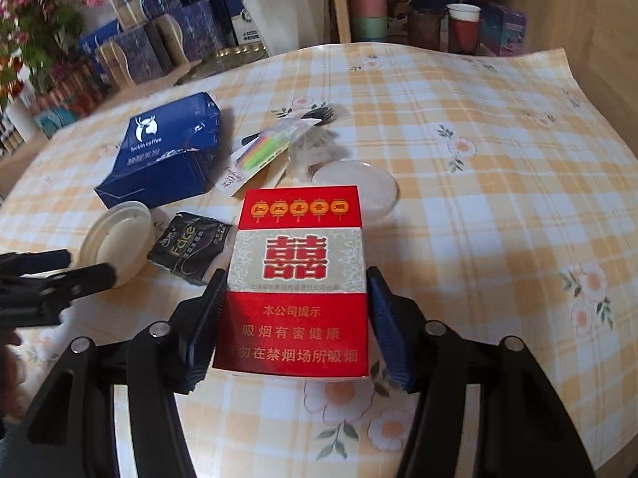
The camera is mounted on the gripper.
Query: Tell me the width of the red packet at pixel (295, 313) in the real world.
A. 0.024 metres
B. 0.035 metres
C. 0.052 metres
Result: C.
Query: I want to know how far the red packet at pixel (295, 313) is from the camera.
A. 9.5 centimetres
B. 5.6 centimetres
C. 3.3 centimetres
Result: A.
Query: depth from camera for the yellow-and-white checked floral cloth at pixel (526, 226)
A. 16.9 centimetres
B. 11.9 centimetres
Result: A.
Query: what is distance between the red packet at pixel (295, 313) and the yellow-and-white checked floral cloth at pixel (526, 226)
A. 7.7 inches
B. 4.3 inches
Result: A.
